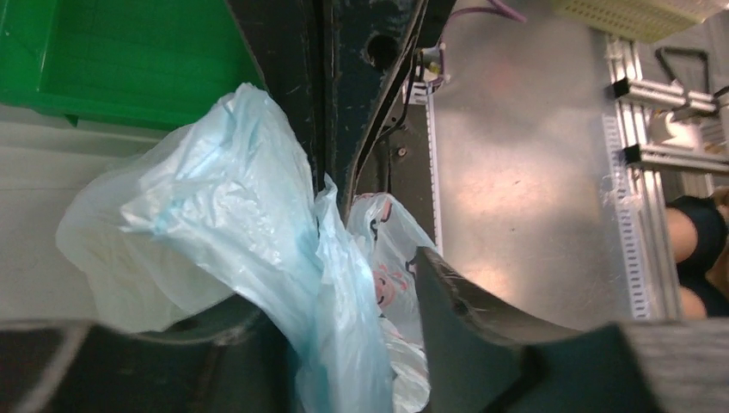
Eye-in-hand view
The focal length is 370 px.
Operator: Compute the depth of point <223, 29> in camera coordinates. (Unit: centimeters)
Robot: 41.6 centimeters
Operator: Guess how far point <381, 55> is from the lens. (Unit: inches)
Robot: 3.6 inches
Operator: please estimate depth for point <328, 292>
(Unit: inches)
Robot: 3.6 inches
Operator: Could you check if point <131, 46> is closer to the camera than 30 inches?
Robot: yes
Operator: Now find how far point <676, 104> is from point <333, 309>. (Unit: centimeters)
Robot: 84.3 centimeters
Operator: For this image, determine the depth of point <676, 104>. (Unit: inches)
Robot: 26.4 inches
